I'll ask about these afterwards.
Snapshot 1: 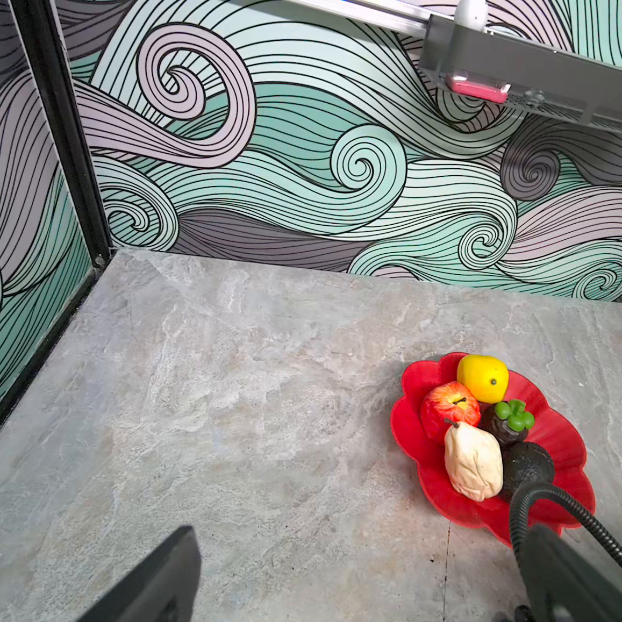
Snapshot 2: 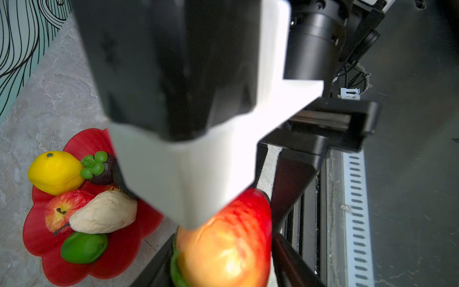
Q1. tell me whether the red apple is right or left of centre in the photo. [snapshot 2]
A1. left

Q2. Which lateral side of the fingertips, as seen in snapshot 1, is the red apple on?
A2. right

